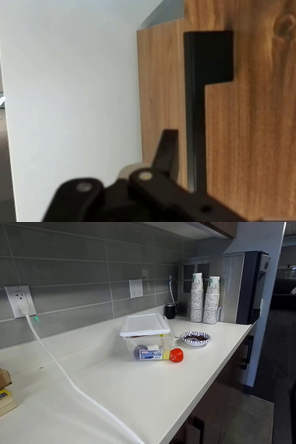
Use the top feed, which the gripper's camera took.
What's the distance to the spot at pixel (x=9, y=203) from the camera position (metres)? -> The depth is 2.322 metres.
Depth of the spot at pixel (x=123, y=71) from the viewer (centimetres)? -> Estimated at 90.1 centimetres.
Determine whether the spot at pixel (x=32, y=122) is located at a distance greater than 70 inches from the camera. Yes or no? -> No
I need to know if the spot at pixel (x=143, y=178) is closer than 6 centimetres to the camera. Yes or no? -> No
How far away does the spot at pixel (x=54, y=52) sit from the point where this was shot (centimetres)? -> Depth: 85.0 centimetres.
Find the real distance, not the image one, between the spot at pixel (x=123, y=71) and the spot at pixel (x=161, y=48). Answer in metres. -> Approximately 0.204 metres.
